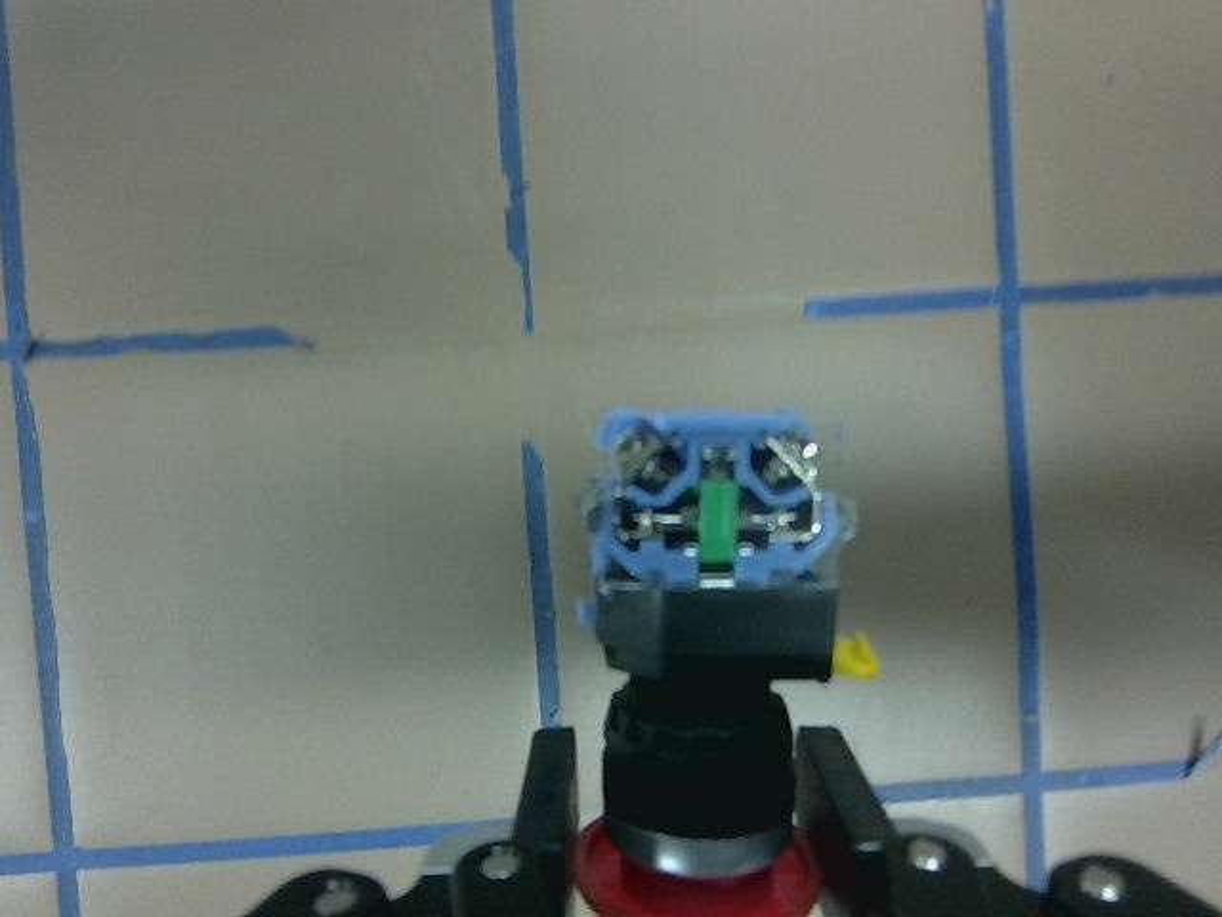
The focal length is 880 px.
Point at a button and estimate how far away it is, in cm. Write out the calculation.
Location: (711, 554)
Edge pixels: (718, 480), (718, 564)
Size in the image = 564 - 480 = 84 px
True size: about 1.2 cm
Distance from the camera = focal length * true size / size in the image = 880 * 1.2 / 84 = 12.6 cm
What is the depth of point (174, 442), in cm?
43.5
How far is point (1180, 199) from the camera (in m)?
0.454
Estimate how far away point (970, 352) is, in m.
0.450
